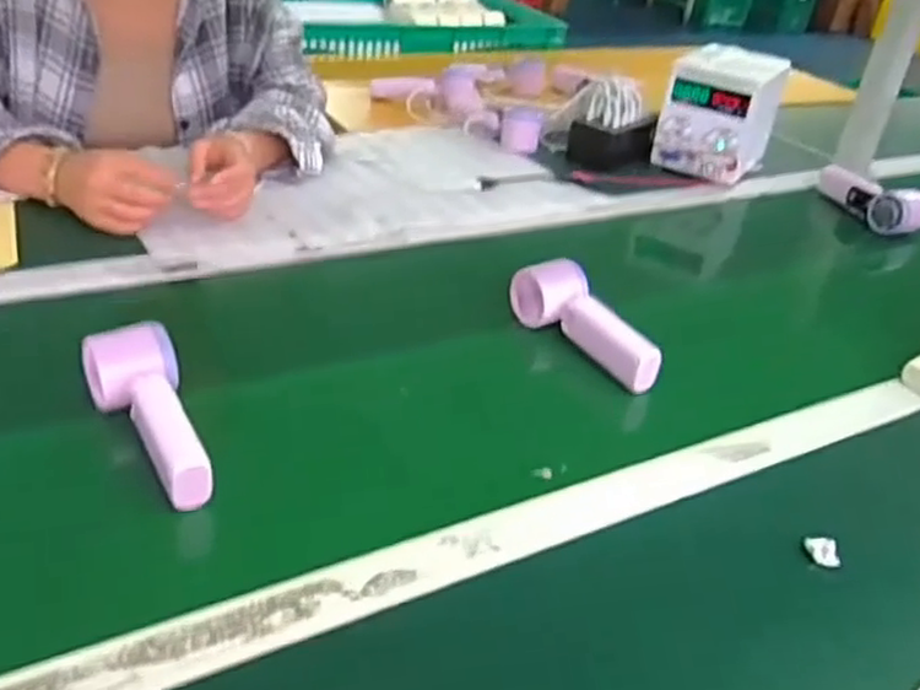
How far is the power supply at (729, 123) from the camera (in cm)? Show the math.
Endpoints: (738, 46), (700, 178)
Real span ≈ 19.8 cm
Span in pixels = √((738 - 700)² + (178 - 46)²) = 137 px
Focal length ≈ 840 px
Depth = focal length · real span / span in pixels = 840 · 19.8 / 137 = 121.4 cm
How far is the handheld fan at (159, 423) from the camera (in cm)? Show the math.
Endpoints: (121, 327), (179, 511)
Real span ≈ 13.3 cm
Span in pixels = √((179 - 121)² + (511 - 327)²) = 193 px
Depth = focal length · real span / span in pixels = 840 · 13.3 / 193 = 57.9 cm
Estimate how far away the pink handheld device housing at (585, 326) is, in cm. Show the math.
Endpoints: (513, 275), (661, 367)
Real span ≈ 15.8 cm
Span in pixels = √((661 - 513)² + (367 - 275)²) = 174 px
Depth = focal length · real span / span in pixels = 840 · 15.8 / 174 = 76.3 cm
